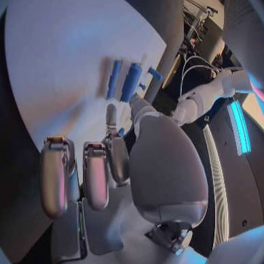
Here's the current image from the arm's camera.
> What's the depth to the long bar located at x=131, y=83?
[A] 15.0cm [B] 23.0cm
[A]
> Not the length, the width: how wide is the long bar located at x=131, y=83?
2.4cm
